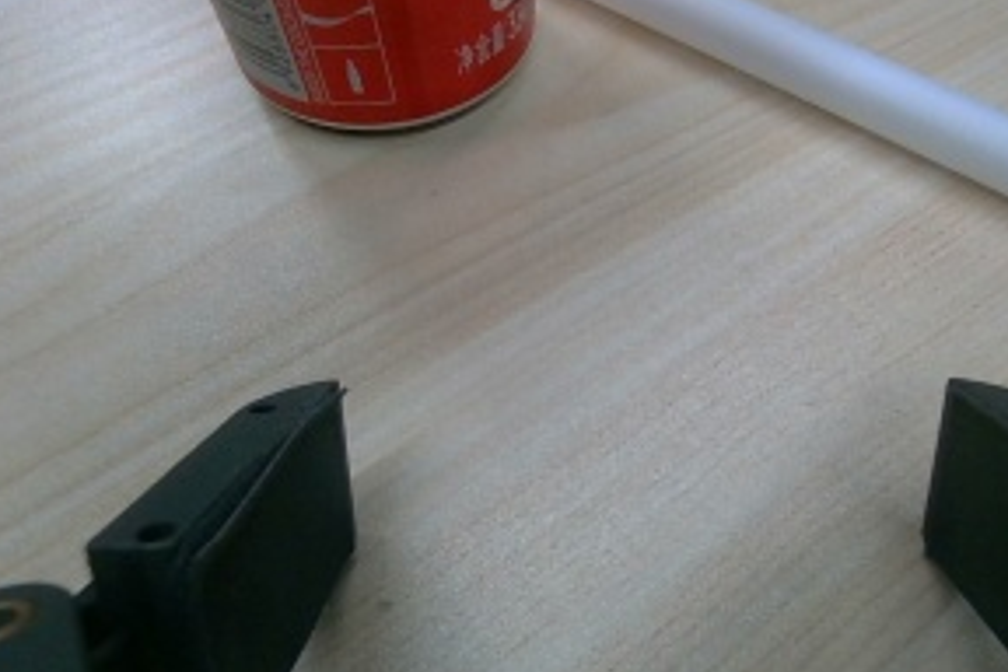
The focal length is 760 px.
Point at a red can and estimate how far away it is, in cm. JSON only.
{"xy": [376, 36], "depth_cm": 11.9}
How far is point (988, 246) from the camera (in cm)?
12.9
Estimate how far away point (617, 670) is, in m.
0.10
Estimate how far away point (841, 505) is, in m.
0.11
